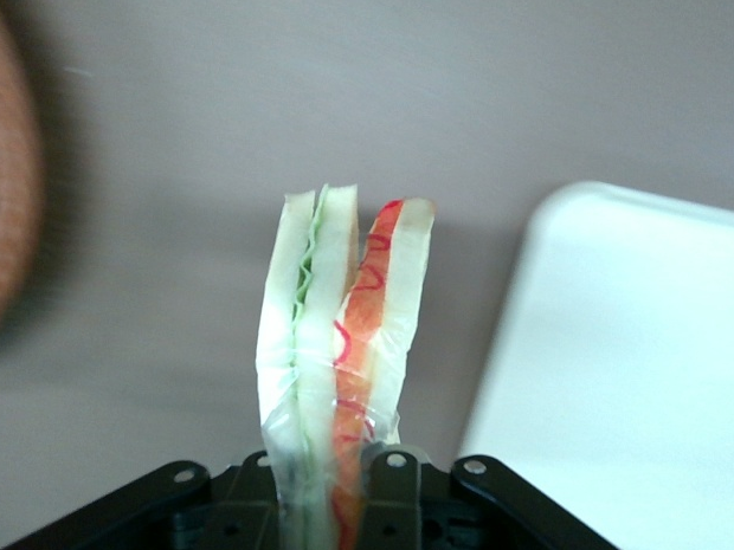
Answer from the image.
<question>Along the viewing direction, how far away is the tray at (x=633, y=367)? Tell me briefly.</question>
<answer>Close to 29.6 cm.</answer>
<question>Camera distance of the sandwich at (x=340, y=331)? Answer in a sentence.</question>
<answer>Its depth is about 14.0 cm.</answer>
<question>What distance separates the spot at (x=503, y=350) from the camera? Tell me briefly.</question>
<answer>Around 29.4 cm.</answer>
